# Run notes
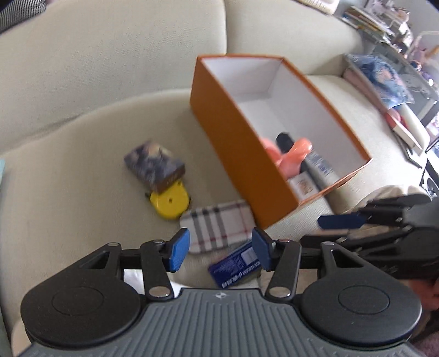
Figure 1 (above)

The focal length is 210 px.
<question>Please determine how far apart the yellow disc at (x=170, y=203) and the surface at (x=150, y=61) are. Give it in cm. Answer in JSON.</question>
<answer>{"result_cm": 34.1}</answer>
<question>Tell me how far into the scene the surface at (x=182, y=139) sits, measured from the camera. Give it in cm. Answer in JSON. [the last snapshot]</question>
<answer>{"result_cm": 36.5}</answer>
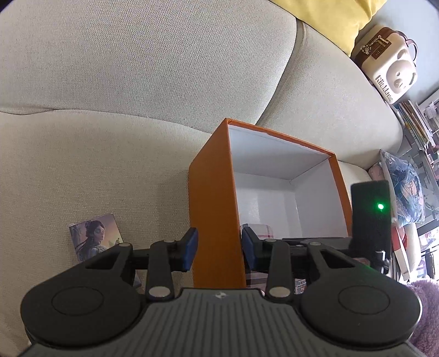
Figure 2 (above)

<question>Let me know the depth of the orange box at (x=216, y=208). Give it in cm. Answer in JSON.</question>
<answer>{"result_cm": 19.4}</answer>
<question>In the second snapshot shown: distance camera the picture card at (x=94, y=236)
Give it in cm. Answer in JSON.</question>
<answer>{"result_cm": 17.2}</answer>
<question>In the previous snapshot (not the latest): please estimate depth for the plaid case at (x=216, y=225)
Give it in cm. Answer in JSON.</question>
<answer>{"result_cm": 28.4}</answer>
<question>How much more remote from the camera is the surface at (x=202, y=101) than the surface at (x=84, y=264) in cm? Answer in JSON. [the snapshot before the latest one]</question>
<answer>{"result_cm": 28.1}</answer>
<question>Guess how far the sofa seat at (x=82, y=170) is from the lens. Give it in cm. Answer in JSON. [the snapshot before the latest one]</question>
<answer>{"result_cm": 29.3}</answer>
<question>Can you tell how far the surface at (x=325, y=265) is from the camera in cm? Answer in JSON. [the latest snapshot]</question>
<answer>{"result_cm": 7.1}</answer>
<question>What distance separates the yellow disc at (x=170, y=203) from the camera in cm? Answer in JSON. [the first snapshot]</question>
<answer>{"result_cm": 28.6}</answer>
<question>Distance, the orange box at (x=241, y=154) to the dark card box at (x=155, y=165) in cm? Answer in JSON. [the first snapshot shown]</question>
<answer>{"result_cm": 12.5}</answer>
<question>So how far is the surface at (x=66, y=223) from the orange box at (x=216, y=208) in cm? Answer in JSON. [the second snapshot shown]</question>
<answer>{"result_cm": 17.7}</answer>
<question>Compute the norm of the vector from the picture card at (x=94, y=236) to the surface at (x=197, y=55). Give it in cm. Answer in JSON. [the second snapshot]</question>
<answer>{"result_cm": 28.9}</answer>
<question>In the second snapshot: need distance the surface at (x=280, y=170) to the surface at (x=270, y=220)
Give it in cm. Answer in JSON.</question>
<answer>{"result_cm": 8.7}</answer>
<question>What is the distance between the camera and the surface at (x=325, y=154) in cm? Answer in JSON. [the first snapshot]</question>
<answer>{"result_cm": 38.2}</answer>
